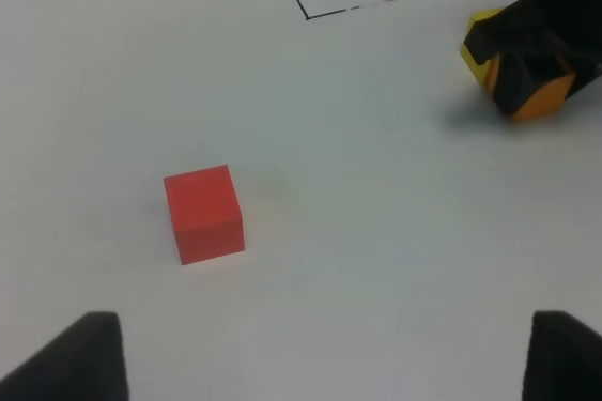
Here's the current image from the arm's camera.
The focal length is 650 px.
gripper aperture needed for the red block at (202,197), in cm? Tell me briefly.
About 3.9 cm, judging by the image.

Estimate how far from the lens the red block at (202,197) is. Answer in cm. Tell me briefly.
About 38.6 cm.

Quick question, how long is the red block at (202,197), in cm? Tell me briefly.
5.4 cm end to end.

